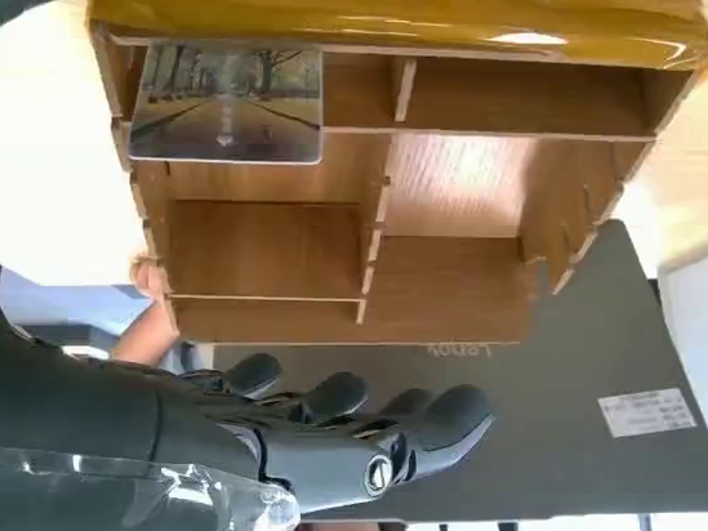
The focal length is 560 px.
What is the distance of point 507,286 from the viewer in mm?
305

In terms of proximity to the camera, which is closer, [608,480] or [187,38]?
[187,38]

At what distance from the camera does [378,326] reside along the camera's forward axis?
0.959 feet

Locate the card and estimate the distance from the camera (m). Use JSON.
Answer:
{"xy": [226, 101], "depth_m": 0.156}

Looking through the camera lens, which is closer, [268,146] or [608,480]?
[268,146]

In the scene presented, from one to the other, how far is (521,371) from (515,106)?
10.34 inches

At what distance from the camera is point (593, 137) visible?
203 mm

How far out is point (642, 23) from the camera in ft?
0.579

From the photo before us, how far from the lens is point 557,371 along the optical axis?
0.419 m

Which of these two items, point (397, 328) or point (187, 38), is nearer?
point (187, 38)

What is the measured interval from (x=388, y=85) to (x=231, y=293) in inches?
4.89

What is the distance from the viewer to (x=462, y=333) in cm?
29.4

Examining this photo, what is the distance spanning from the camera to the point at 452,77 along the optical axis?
8.01 inches

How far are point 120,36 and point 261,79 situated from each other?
43 millimetres

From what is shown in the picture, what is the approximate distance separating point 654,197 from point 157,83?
44.7 centimetres

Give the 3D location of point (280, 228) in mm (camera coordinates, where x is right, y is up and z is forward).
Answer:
(-37, 19, 281)

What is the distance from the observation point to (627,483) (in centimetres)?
37.4

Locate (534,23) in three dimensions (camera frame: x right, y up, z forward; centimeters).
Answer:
(5.4, 7.3, 17.0)
